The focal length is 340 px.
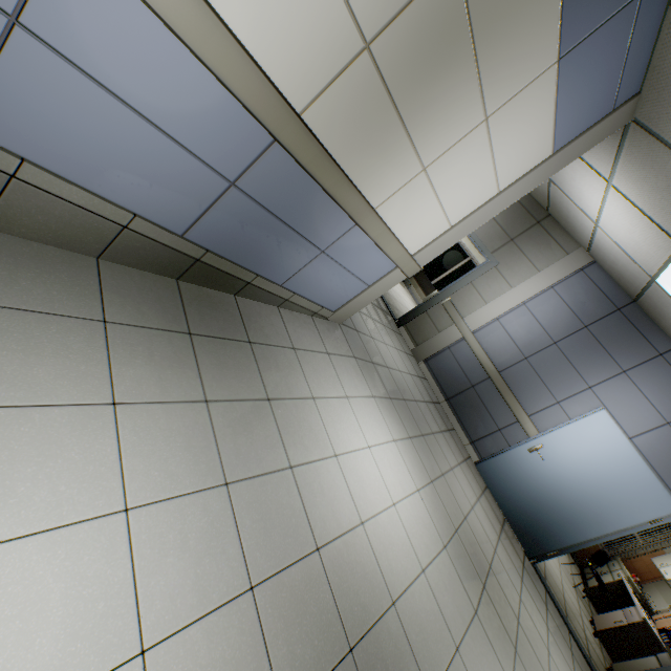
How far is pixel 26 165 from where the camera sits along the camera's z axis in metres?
1.52

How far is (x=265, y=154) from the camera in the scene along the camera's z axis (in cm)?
194

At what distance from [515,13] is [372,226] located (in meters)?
1.43

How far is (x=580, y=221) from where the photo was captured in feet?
16.4

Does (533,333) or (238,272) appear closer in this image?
(238,272)

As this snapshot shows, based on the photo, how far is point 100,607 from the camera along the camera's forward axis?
1.21 meters

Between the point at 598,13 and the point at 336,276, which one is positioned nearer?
the point at 598,13

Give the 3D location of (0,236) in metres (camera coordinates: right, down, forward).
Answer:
(-1.71, -0.50, 1.71)

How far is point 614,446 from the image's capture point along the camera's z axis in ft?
15.4

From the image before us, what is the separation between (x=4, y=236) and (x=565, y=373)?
651cm

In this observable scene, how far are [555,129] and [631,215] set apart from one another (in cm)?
193

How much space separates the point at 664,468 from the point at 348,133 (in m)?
5.87

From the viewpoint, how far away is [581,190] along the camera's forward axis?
4.41 metres

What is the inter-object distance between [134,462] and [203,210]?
4.83ft

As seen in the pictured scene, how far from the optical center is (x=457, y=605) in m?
2.68

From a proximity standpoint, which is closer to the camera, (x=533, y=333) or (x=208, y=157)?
(x=208, y=157)

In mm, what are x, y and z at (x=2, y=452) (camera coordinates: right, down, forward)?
(-1250, 439, 1260)

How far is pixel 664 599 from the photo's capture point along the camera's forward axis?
6.93m

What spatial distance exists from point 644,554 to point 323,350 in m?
9.96

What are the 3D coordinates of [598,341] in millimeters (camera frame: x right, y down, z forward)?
(4046, 89, 5168)

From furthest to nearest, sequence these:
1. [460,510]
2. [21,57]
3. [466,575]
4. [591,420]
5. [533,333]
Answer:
1. [533,333]
2. [591,420]
3. [460,510]
4. [466,575]
5. [21,57]

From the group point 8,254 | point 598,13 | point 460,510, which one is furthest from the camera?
point 460,510

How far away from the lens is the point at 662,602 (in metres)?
6.87
